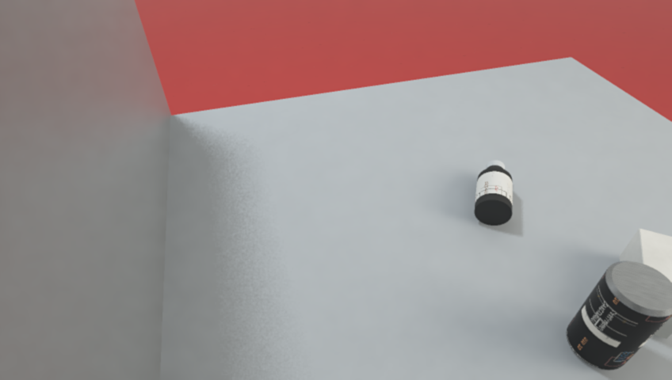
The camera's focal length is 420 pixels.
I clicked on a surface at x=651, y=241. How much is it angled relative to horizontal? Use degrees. 0
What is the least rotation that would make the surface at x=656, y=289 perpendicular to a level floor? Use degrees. 90
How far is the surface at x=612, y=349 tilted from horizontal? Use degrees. 90
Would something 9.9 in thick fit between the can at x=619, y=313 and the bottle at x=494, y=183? no
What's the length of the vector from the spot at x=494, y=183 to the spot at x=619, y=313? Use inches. 10.2
